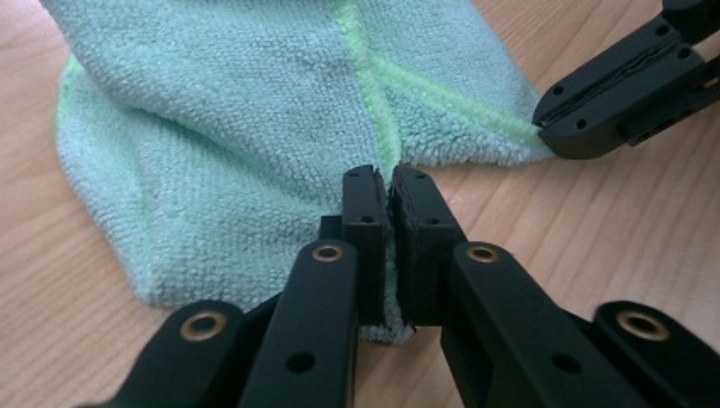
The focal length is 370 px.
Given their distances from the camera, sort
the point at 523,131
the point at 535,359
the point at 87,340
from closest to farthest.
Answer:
the point at 535,359, the point at 87,340, the point at 523,131

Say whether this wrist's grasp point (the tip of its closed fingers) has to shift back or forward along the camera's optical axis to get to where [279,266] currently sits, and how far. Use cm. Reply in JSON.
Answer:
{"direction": "back", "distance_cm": 1.9}

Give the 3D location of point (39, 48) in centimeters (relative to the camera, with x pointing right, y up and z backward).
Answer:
(-12.0, 5.8, -13.8)

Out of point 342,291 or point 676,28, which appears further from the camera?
point 676,28

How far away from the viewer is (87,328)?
96mm

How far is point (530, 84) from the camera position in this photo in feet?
0.47

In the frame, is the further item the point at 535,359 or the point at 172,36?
the point at 172,36

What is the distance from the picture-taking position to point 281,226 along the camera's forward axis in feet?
0.31

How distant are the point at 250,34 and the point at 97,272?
0.08m

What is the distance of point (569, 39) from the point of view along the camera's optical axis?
6.28 inches

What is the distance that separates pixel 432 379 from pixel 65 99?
13.1 centimetres

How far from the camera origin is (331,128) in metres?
0.11

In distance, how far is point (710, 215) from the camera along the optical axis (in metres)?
0.12

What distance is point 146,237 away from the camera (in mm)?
91

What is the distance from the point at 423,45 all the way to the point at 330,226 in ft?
0.26

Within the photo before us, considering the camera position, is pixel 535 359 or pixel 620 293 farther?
pixel 620 293

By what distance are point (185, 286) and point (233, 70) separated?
0.198ft

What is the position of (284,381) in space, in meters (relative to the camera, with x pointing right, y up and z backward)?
(-0.009, -0.023, -0.047)

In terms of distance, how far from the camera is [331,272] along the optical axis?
65 millimetres

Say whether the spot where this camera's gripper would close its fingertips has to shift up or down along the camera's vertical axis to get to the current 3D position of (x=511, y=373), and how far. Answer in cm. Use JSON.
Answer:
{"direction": "down", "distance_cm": 1.6}

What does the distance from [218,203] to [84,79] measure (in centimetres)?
5.8

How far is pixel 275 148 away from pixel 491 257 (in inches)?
2.43

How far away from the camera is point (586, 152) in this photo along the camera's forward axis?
0.388 feet

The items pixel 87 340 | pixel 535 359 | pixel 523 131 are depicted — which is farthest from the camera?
pixel 523 131

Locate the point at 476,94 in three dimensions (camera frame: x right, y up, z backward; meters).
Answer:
(0.038, 0.035, -0.119)

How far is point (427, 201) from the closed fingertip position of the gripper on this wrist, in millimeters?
30

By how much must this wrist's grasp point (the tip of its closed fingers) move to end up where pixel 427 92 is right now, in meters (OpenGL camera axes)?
(0.011, 0.042, -0.005)
